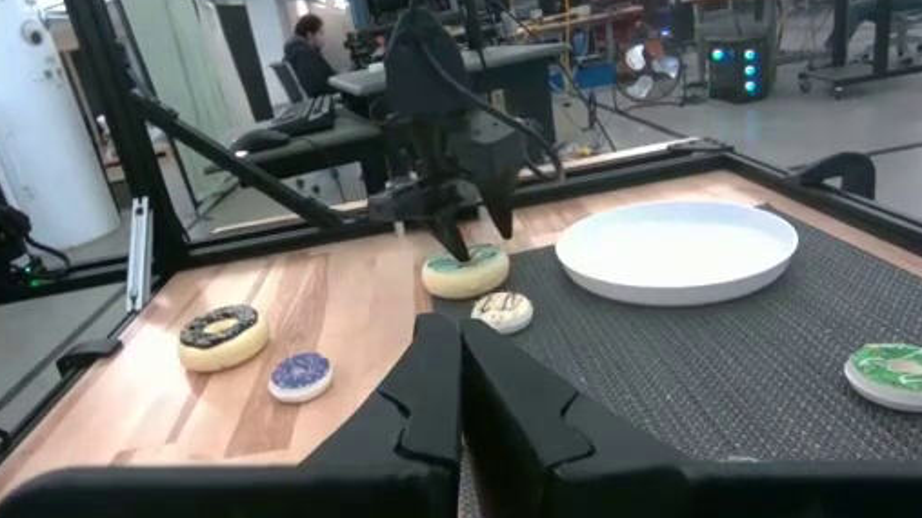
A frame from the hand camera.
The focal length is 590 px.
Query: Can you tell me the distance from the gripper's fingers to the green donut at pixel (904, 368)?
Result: That's about 13.4 inches.
